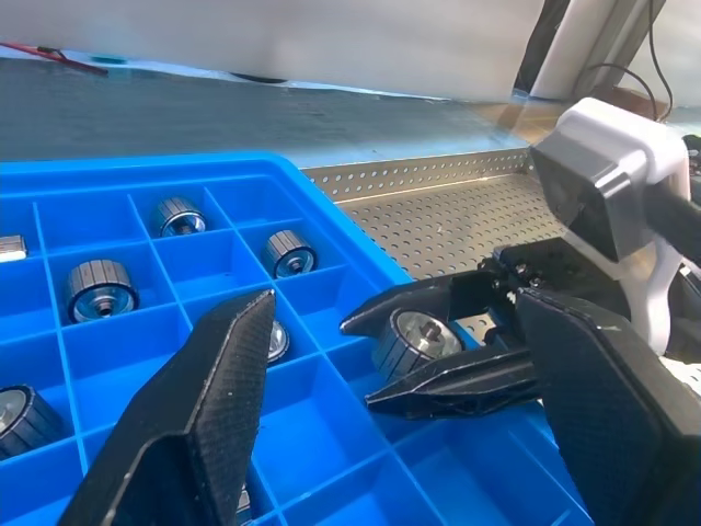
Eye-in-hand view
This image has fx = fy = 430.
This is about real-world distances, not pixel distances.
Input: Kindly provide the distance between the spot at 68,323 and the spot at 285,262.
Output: 12.0 cm
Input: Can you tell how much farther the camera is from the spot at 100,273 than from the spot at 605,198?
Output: 7.7 cm
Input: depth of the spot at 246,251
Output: 25.6 cm
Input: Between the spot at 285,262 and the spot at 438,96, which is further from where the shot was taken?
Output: the spot at 438,96
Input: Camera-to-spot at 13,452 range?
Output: 14.9 cm
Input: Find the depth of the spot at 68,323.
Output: 20.8 cm
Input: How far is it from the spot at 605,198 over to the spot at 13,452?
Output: 21.9 cm
